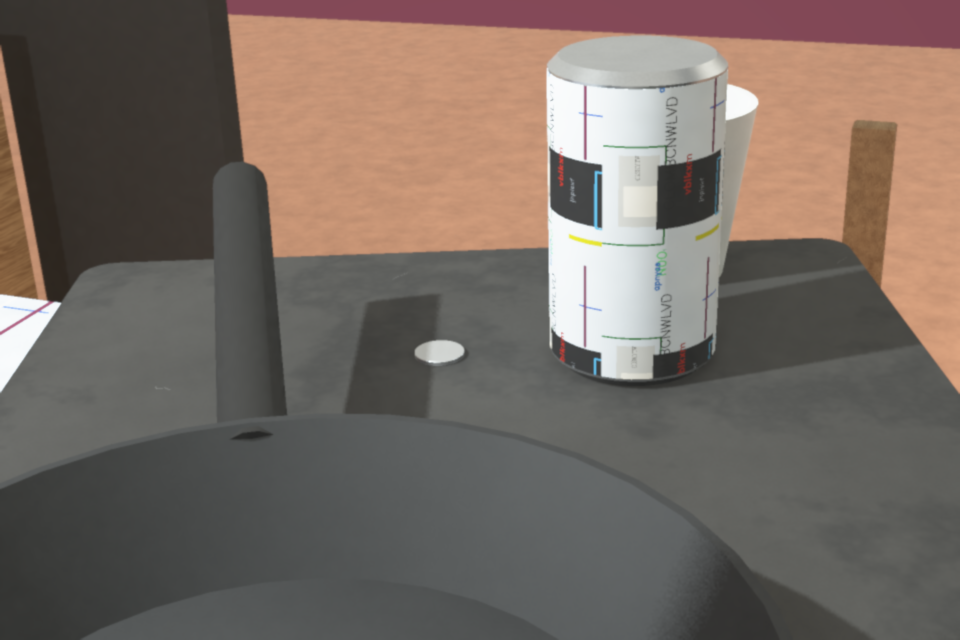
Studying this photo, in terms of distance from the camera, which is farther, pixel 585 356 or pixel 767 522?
pixel 585 356

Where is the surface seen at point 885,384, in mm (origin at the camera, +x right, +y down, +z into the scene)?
(154, 24, 502)

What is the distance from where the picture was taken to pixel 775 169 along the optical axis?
3.301 m

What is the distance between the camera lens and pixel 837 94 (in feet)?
12.876

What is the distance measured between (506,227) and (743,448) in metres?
2.537

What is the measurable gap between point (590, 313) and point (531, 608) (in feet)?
0.504

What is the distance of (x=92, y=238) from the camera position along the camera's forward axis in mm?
2100

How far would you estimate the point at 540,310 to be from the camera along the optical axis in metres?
0.575

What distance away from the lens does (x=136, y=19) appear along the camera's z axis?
75.08 inches

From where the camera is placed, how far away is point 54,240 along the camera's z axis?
83.83 inches

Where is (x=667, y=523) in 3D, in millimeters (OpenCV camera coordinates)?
(49, 53, 345)

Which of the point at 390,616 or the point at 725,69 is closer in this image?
the point at 390,616

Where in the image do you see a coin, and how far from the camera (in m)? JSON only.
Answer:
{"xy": [439, 353], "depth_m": 0.534}

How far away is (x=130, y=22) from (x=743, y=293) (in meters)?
1.526

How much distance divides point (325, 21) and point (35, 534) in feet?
16.231

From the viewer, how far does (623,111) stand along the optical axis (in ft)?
1.507

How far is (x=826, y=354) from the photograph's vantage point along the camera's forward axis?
0.527 meters
